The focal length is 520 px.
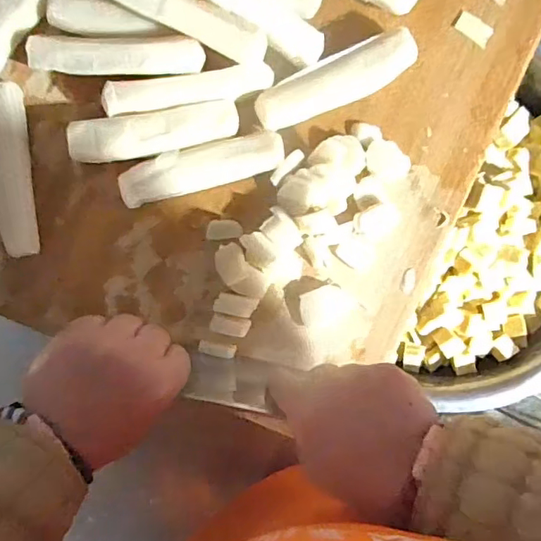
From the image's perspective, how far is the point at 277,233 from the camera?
42.3 centimetres

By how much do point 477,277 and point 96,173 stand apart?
508mm

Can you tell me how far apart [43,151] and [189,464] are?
309 millimetres

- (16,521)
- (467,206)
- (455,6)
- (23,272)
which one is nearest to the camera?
(16,521)

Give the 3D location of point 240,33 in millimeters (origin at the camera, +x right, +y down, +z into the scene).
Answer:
(-23, -167, 387)

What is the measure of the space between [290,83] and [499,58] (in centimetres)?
17.5

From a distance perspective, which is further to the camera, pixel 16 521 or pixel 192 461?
pixel 192 461

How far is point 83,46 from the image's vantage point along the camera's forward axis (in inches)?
15.72

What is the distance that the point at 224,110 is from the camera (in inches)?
16.44

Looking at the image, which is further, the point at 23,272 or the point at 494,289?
the point at 494,289

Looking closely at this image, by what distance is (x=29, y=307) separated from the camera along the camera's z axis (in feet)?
1.357

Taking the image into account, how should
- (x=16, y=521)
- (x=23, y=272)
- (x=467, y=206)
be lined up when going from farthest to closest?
(x=467, y=206)
(x=23, y=272)
(x=16, y=521)

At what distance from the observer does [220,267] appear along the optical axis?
1.389 ft

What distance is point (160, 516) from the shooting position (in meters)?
0.467

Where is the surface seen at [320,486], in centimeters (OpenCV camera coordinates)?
(3.1, 13.6, 32.2)

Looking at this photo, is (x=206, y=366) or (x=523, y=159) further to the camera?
(x=523, y=159)

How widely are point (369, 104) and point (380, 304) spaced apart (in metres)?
0.163

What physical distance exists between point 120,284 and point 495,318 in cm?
52.6

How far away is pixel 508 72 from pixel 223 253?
0.904 ft

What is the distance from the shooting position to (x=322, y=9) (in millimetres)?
440

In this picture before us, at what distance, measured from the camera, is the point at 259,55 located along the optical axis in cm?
40.3

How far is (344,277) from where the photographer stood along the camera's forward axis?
1.446ft

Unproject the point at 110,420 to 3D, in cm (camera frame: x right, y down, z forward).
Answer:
(-9.5, 8.9, 29.5)
